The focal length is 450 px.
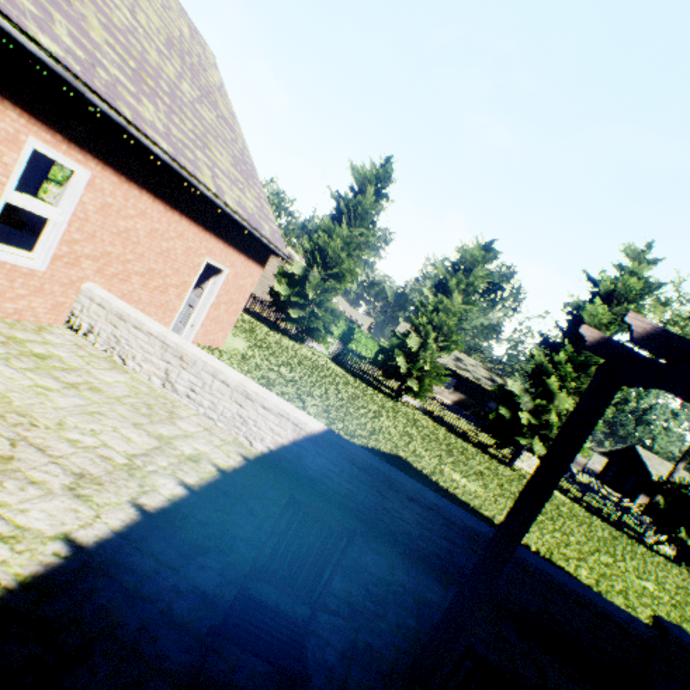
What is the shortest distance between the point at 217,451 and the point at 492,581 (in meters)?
3.71

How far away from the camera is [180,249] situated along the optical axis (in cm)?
922

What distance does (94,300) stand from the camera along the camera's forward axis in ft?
23.8

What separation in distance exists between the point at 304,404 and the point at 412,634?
7.74 m

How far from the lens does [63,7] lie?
5.66m

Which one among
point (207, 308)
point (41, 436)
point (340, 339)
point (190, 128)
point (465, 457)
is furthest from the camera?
point (340, 339)

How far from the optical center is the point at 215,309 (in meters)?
11.9

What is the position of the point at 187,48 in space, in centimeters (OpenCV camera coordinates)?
(-395, -736, 1144)

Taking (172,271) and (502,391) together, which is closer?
(172,271)

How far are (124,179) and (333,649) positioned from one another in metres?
7.02

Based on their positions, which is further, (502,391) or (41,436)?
(502,391)

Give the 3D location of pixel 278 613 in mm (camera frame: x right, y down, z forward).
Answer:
(-416, 1680, 2708)

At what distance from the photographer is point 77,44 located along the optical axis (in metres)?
5.64

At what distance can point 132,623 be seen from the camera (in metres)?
2.69

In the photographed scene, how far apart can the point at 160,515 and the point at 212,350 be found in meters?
8.37

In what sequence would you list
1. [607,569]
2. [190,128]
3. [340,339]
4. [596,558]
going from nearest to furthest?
[190,128], [607,569], [596,558], [340,339]

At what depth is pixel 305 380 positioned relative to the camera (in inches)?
619

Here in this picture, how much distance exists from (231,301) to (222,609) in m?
10.1

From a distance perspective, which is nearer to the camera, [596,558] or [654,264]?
[596,558]

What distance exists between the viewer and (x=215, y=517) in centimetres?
432

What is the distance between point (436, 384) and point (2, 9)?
81.2ft

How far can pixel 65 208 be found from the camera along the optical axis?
6352mm

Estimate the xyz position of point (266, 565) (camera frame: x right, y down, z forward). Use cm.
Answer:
(-52, 145, 285)
